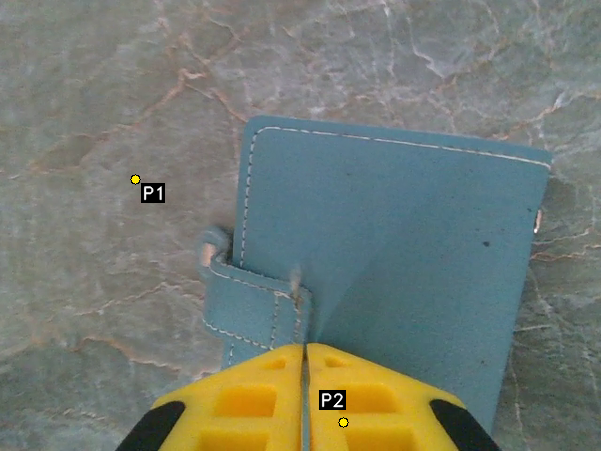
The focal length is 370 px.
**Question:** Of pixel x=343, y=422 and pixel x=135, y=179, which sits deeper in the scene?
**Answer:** Pixel x=135, y=179 is more distant.

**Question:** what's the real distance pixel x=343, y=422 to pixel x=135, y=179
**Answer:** ~5.9 inches

